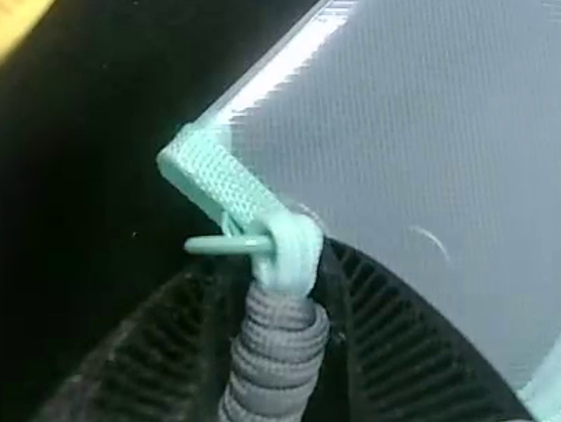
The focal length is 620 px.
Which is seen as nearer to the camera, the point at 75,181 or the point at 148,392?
the point at 148,392

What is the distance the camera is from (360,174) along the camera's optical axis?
0.16m

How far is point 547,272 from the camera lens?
160 millimetres

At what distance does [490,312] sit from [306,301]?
0.08 meters

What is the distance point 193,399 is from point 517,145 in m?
0.12

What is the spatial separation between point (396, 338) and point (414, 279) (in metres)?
0.07

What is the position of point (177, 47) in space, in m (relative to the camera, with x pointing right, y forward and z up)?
(-0.029, 0.177, 0.046)

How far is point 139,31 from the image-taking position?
0.579ft

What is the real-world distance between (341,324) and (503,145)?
0.304 ft

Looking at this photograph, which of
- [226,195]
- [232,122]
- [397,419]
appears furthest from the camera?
[232,122]

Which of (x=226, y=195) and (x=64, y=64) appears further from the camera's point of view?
(x=64, y=64)

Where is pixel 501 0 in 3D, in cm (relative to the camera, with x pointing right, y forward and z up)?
(6.0, 16.5, 5.8)

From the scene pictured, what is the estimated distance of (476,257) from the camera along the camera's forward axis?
0.16m

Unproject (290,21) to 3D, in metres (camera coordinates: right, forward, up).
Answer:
(0.003, 0.172, 0.053)

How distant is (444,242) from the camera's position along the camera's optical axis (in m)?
0.16

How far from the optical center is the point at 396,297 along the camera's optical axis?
97 mm

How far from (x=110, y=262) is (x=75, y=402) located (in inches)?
3.74

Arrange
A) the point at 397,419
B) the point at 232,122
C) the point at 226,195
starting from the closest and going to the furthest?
the point at 397,419 → the point at 226,195 → the point at 232,122

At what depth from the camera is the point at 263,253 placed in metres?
0.10

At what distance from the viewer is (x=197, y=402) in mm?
81

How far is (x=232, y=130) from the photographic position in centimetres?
15.3

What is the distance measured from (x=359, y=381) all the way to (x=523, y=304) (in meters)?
0.09

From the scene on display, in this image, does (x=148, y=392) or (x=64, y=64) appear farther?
(x=64, y=64)
